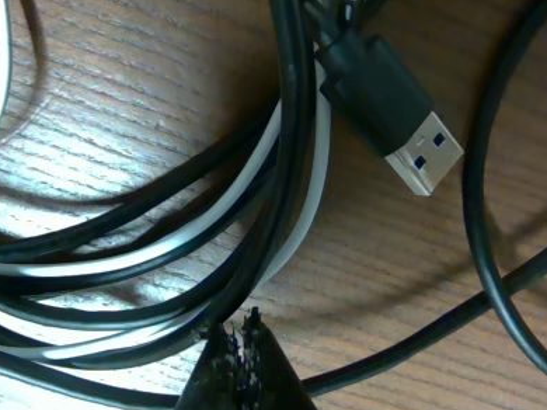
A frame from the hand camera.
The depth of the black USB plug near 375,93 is 9.1 centimetres.
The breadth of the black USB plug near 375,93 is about 1.5 centimetres.
